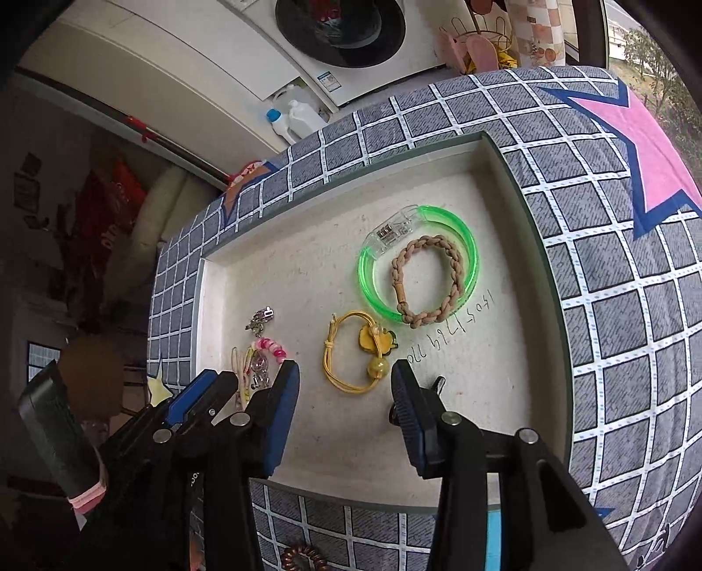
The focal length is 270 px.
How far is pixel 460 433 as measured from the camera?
0.222ft

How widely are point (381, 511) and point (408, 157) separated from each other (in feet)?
0.79

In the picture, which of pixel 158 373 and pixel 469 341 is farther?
pixel 158 373

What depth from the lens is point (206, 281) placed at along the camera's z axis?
0.27 meters

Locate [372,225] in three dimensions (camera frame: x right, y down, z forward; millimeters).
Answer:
(21, -55, 194)

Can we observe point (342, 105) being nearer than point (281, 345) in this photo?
No

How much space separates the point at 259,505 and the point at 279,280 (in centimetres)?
21.8

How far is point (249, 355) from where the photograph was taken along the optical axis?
221 mm

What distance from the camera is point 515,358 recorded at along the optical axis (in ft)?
0.41

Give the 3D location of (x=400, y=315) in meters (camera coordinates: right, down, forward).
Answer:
(0.034, 0.009, 0.160)

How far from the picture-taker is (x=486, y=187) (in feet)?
0.50

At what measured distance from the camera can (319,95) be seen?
1.02 metres

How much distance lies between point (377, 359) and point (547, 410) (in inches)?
4.21

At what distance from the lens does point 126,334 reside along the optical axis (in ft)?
4.13

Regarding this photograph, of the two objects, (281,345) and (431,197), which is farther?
(281,345)

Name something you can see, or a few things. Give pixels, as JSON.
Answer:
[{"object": "braided tie", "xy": [454, 263]}, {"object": "brown spiral hair tie", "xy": [303, 559]}, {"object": "yellow cord hair tie", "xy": [346, 351]}, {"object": "green bangle", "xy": [363, 272]}]

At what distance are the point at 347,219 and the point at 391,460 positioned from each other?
17.7 centimetres

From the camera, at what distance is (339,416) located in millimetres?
172
